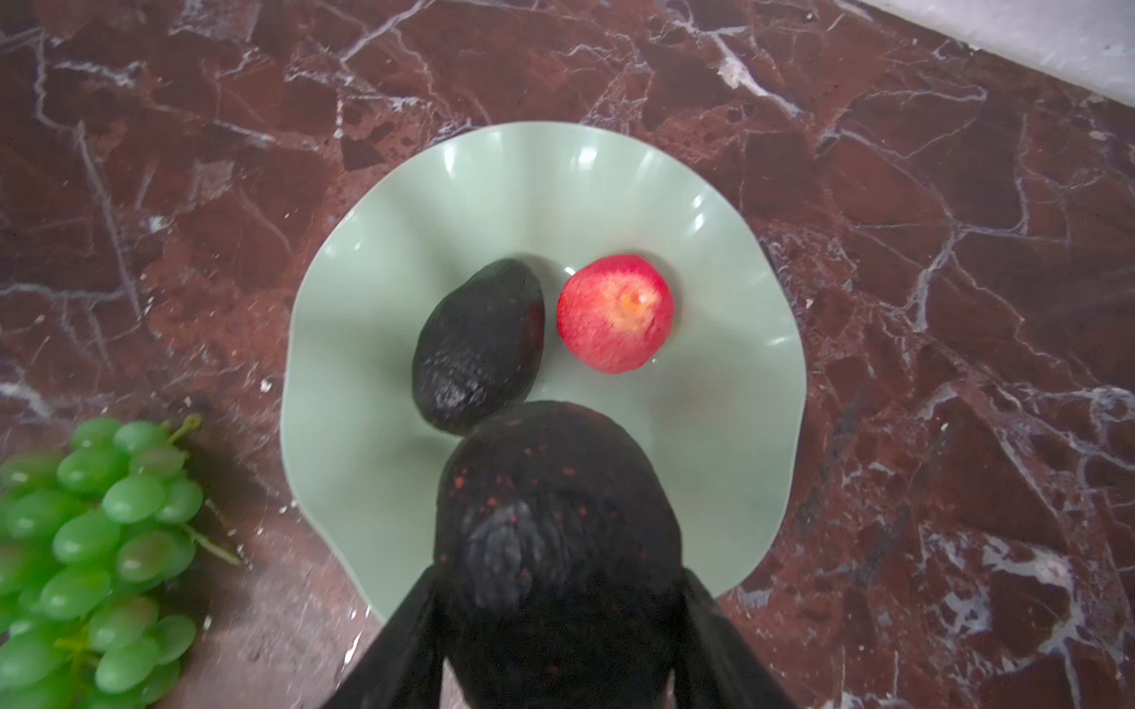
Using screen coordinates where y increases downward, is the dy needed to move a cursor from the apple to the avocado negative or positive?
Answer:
positive
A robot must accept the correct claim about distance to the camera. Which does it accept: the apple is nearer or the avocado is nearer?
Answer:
the avocado is nearer
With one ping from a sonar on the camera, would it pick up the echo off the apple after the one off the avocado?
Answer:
yes
